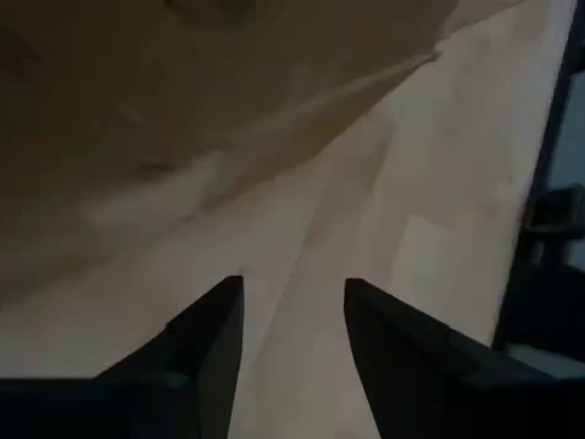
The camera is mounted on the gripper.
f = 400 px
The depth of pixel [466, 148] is 16 in.
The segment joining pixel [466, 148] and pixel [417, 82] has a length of 3 in.
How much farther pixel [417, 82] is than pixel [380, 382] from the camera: 12 in.
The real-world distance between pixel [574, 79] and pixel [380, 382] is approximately 21 in.
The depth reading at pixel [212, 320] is 3 in.
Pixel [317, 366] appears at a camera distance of 13 in.
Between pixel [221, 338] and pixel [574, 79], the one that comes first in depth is pixel [221, 338].
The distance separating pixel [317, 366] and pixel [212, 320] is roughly 11 in.
